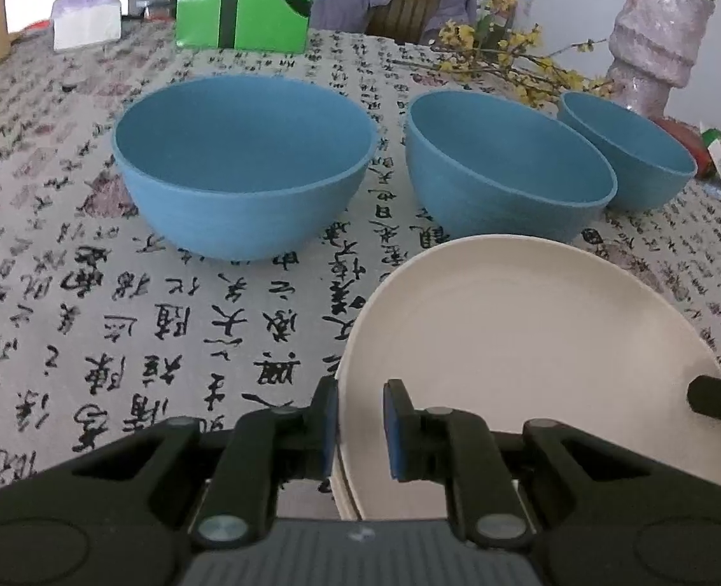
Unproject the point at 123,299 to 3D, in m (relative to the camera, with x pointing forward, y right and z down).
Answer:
(0.247, -0.135, 0.005)

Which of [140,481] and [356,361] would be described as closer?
[140,481]

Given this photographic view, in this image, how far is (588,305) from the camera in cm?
23.7

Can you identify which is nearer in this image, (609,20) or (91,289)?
(91,289)

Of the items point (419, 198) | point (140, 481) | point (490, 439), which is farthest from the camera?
point (419, 198)

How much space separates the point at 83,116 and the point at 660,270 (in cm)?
56.2

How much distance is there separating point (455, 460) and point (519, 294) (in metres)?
0.168

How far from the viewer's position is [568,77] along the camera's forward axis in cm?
55.8

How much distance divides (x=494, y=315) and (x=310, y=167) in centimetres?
17.2

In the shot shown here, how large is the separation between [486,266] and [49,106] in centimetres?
46.0

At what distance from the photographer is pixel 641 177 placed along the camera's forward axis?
34.9cm

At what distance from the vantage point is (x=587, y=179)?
0.323m

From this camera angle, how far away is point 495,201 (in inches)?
10.16

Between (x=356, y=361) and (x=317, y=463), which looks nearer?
(x=317, y=463)

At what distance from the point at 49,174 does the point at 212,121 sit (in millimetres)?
149

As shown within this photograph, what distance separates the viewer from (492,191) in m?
0.253

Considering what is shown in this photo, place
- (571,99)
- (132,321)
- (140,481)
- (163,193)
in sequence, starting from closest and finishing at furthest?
(140,481) → (163,193) → (132,321) → (571,99)

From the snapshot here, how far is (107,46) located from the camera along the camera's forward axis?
1.748ft

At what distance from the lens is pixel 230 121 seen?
31.5cm

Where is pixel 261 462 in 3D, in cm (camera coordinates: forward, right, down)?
(7.9, -1.7, 3.0)

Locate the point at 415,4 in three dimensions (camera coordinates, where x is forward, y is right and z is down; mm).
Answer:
(1095, 145, -765)

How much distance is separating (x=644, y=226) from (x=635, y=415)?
0.270 meters

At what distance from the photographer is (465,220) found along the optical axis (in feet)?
0.930
